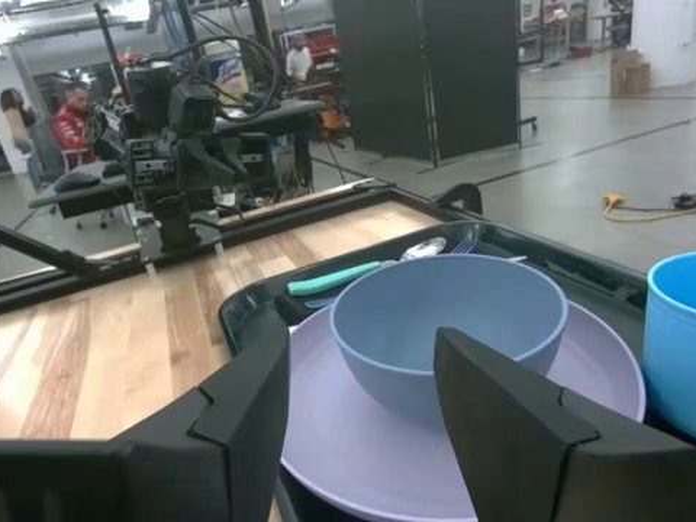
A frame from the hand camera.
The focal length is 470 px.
Depth comparison between the spot at (x=457, y=380) and the spot at (x=200, y=354): which is farther?
Answer: The spot at (x=200, y=354) is more distant.
Along the viewing direction, how far away is the spot at (x=673, y=266)? A rough figure will do.
Answer: Depth: 29 centimetres.
Am I right that the spot at (x=589, y=67) is closer to the camera than the spot at (x=350, y=390), or not? Answer yes or no.
Answer: No.
What distance separates the spot at (x=199, y=89) from the spot at (x=350, y=390)? A rough figure will do.
Answer: They're about 39 centimetres apart.
Quick one: depth of the spot at (x=199, y=89)? A rough figure will do.
Answer: The camera is 54 centimetres from the spot at (x=199, y=89).
